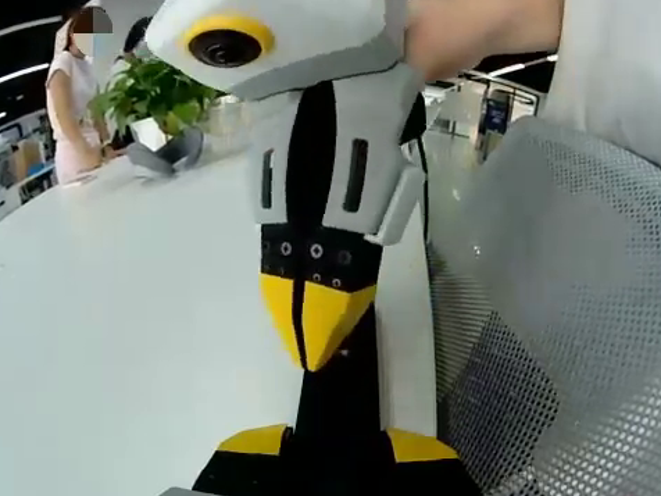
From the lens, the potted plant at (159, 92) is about 48.0 cm away.
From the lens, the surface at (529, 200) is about 18.3 cm away.
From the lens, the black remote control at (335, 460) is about 8.6 cm away.
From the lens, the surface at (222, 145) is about 62.4 cm away.
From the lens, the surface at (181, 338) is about 16.6 cm away.
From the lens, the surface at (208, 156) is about 62.8 cm away.
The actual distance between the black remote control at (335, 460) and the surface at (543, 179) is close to 22.2 cm.
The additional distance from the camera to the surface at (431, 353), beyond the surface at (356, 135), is 6.2 cm.
